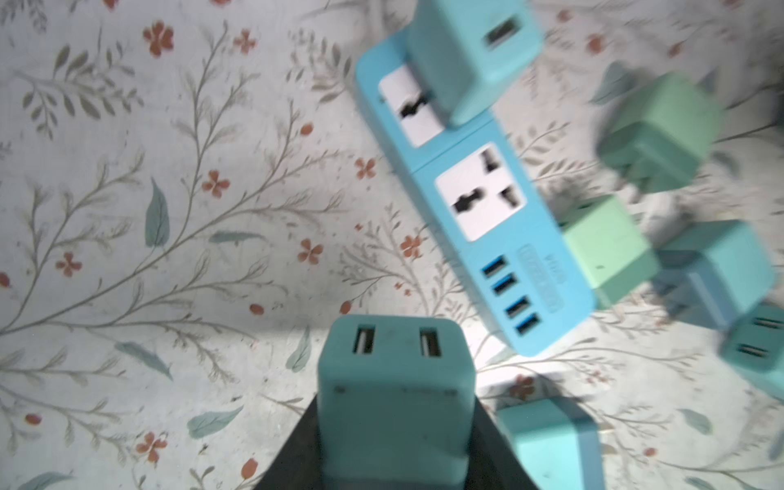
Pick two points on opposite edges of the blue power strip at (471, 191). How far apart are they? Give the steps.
Real size ≈ 15.7 cm
Edges: (383, 41), (558, 338)
Size in the image = sqrt((558 - 383)^2 + (338 - 41)^2) = 345 px
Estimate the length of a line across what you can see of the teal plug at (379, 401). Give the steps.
Real size ≈ 4.0 cm
Edges: (317, 401), (474, 403)
Size in the image = sqrt((474 - 317)^2 + (403 - 401)^2) = 157 px
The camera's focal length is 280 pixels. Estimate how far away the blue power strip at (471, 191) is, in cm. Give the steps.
Distance = focal length * real size / size in the image = 280 * 15.7 / 345 = 12.7 cm
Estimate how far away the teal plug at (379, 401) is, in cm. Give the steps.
Distance = focal length * real size / size in the image = 280 * 4.0 / 157 = 7.1 cm
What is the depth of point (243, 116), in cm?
15.4
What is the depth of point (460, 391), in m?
0.068
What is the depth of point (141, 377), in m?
0.152
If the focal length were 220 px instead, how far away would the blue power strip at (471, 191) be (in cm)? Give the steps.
Distance = focal length * real size / size in the image = 220 * 15.7 / 345 = 10.0 cm
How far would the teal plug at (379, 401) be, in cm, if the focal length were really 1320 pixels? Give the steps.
Distance = focal length * real size / size in the image = 1320 * 4.0 / 157 = 33.6 cm
